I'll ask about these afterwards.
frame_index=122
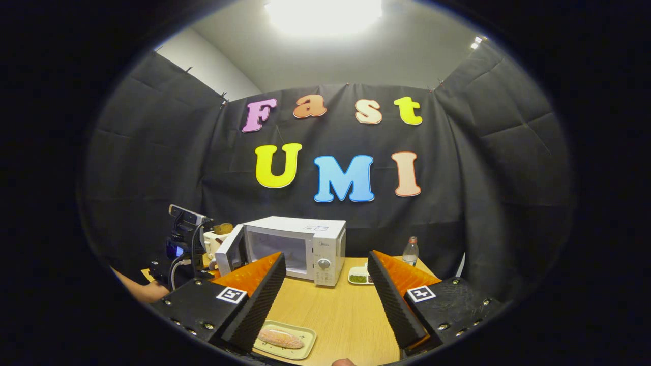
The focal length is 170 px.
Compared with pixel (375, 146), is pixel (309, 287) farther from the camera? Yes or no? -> No
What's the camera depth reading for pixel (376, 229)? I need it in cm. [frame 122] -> The depth is 85.3 centimeters.
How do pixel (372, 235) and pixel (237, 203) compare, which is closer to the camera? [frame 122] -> Looks like pixel (372, 235).
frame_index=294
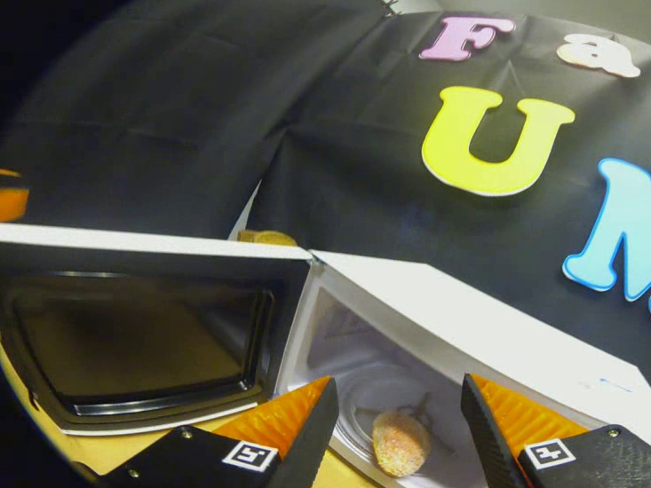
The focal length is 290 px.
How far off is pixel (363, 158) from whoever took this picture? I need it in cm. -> Approximately 72.1 centimeters.
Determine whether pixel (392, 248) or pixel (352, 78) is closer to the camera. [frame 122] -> The nearer one is pixel (392, 248).
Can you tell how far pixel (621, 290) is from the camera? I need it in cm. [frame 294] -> It's 28.6 centimeters away.
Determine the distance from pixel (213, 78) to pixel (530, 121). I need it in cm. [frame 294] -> It's about 103.6 centimeters.
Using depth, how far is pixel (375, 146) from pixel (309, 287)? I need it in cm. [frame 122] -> Somewhere around 89.1 centimeters.
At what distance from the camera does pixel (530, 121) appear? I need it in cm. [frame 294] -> 44.9 centimeters from the camera.
